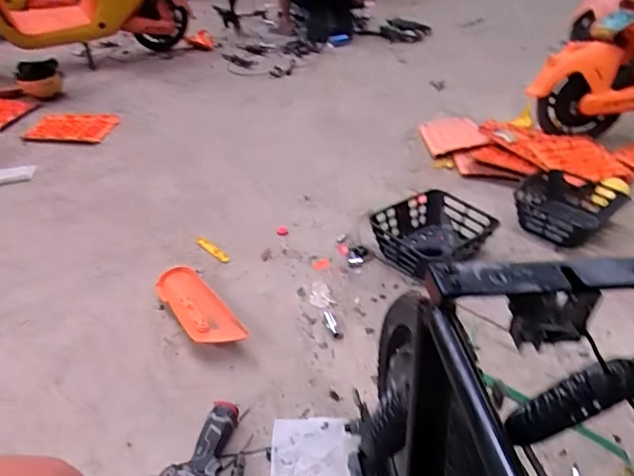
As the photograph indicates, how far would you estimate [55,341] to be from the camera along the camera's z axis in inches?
46.85

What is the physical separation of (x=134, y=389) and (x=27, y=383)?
0.248 meters

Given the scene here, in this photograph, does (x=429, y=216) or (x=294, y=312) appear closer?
(x=294, y=312)

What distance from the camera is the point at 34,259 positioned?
139.7cm

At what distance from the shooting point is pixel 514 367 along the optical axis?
1159mm

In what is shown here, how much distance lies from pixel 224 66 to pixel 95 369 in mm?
2058

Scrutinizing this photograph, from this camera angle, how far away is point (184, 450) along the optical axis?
0.975 m

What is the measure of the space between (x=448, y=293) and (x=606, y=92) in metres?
2.420

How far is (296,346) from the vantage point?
1193 millimetres

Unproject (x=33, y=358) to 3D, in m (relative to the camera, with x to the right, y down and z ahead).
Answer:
(-0.664, 0.282, 1.144)

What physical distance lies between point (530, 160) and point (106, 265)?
5.456 feet

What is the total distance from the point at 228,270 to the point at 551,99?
5.947 ft

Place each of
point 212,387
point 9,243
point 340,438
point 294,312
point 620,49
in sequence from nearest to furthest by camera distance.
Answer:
point 340,438, point 212,387, point 294,312, point 9,243, point 620,49

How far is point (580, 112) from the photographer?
2.347 m

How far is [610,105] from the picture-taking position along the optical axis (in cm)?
228.1

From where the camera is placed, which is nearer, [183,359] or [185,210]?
[183,359]

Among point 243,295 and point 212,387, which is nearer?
point 212,387

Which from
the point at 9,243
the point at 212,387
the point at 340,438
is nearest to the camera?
the point at 340,438

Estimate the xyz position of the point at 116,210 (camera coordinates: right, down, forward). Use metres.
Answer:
(-0.688, -0.094, 1.669)

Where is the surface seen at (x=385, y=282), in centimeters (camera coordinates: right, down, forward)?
(19.4, 12.5, 137.1)

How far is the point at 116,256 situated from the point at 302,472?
0.851 meters

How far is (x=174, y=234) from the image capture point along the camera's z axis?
1545mm

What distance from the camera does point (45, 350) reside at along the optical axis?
45.86 inches
